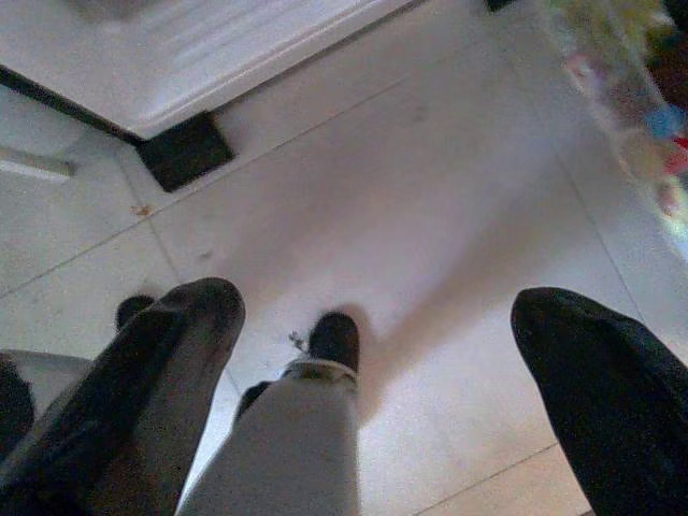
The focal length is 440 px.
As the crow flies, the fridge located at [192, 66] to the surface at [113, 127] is eleven centimetres.
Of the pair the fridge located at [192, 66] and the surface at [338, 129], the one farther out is the surface at [338, 129].
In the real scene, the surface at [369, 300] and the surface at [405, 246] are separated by nine centimetres, point to point.
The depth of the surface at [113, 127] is forty-eight centimetres.
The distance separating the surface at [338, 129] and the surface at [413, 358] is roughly thirty-four centimetres.
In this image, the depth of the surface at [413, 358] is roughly sixty-one centimetres.
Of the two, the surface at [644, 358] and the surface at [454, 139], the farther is the surface at [454, 139].
